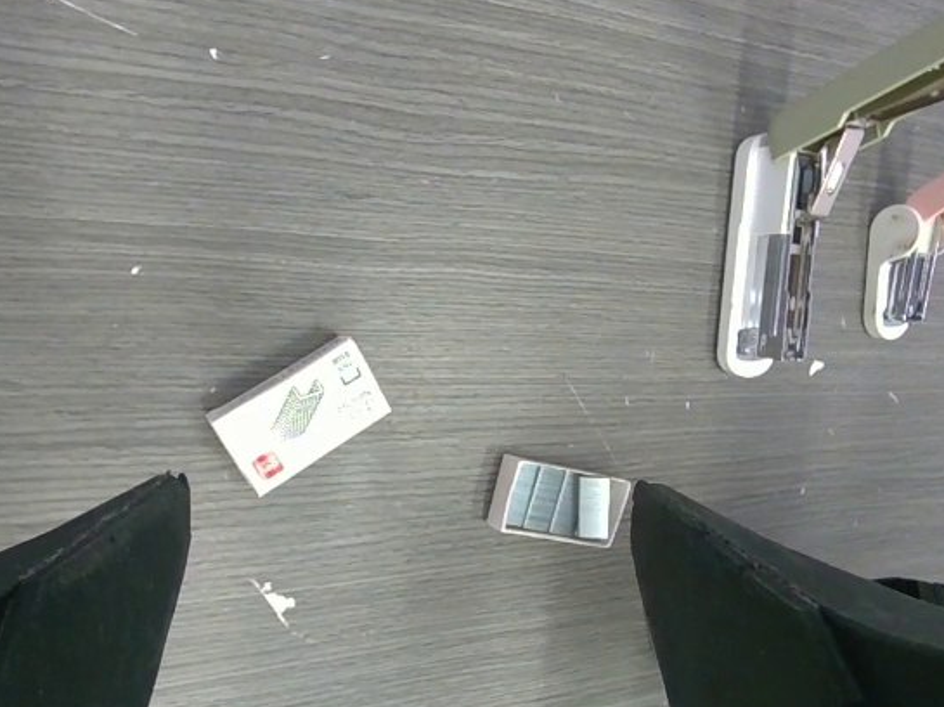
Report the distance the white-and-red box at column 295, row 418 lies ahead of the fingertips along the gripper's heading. It's 7.1 cm.
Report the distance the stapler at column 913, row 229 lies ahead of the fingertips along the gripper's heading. It's 20.1 cm.
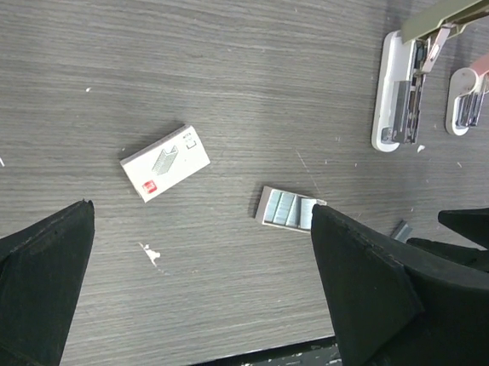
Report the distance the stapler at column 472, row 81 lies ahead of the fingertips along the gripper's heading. It's 19.6 cm.
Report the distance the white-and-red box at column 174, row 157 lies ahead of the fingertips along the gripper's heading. It's 8.2 cm.
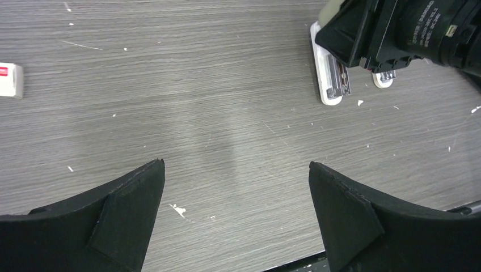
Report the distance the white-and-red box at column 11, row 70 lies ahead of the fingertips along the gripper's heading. It's 10.9 cm.
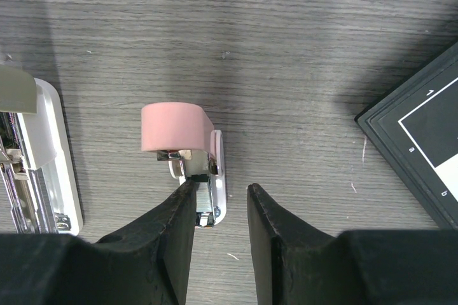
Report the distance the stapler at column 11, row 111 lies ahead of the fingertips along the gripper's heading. It's 1.0 cm.
